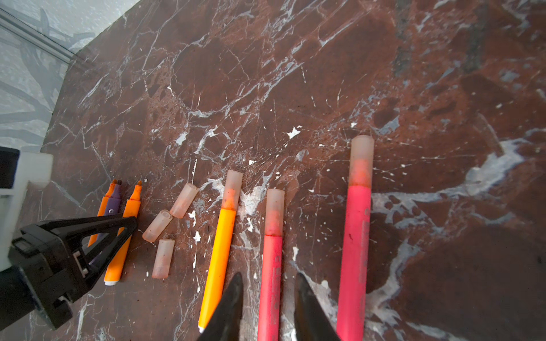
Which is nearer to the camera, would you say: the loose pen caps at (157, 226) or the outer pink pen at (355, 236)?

The outer pink pen

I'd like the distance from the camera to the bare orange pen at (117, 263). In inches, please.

9.4 inches

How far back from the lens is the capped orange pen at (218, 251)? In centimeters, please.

17.1 centimeters

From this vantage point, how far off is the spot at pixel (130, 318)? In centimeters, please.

22.1 centimeters

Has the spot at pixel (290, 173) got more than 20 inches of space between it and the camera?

No

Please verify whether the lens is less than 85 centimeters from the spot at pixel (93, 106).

Yes

